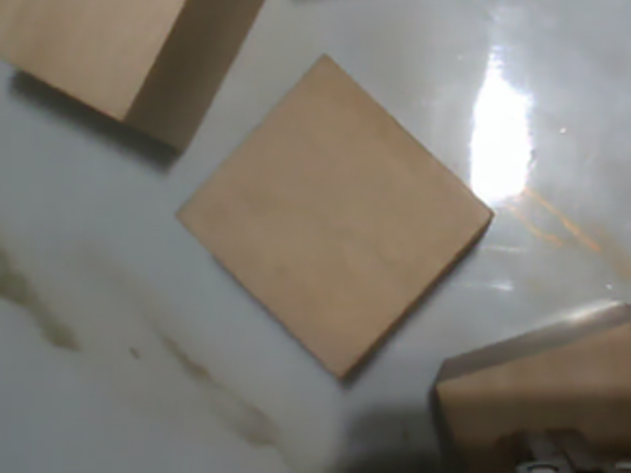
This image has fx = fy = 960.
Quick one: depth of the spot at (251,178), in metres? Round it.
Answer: Roughly 0.25 m
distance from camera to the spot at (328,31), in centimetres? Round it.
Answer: Roughly 31 cm
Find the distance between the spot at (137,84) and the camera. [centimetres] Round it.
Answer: Roughly 25 cm
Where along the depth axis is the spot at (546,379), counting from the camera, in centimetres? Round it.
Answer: Roughly 24 cm
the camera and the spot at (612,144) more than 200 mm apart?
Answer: Yes
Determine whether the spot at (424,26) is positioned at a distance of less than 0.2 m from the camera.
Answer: No
